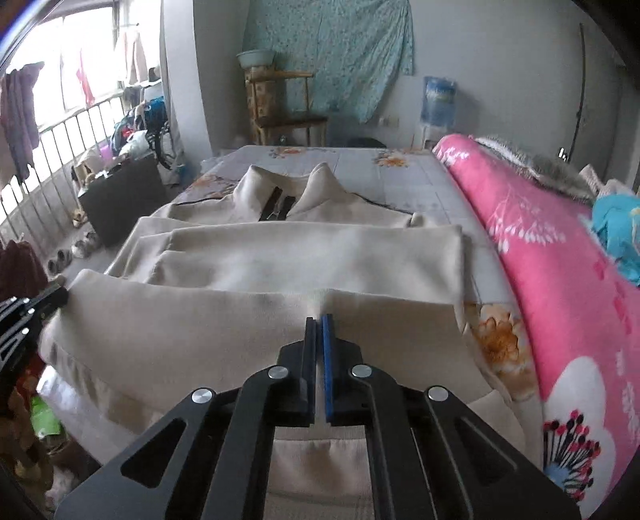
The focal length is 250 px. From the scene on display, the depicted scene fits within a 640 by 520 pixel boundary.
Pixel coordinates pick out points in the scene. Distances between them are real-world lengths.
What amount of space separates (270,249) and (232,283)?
0.06 m

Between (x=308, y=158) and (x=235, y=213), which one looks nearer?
(x=235, y=213)

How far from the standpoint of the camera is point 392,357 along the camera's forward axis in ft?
0.47

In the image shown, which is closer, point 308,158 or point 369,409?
point 369,409

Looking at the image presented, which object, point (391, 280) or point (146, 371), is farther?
point (391, 280)

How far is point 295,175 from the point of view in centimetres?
49.5

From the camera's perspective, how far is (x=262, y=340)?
0.463 feet

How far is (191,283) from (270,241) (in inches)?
4.30

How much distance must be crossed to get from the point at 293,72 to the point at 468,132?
1413 millimetres

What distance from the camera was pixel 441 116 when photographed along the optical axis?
1.35m

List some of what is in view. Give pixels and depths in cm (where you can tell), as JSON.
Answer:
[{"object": "bed", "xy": [404, 176], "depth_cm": 47.4}, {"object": "large cream jacket", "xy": [304, 255], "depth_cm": 27.9}, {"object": "pink quilt", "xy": [532, 239]}]

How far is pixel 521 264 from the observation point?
256 millimetres

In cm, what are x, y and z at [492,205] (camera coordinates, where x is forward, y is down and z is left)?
(36.1, -10.9, -32.3)

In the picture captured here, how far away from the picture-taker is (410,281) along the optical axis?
239mm

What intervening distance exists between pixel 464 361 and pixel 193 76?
190.1cm

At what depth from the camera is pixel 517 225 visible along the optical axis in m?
0.30

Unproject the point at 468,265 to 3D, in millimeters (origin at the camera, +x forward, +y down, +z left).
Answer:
(267, 0, -189)

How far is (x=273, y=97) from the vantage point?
1.58 metres
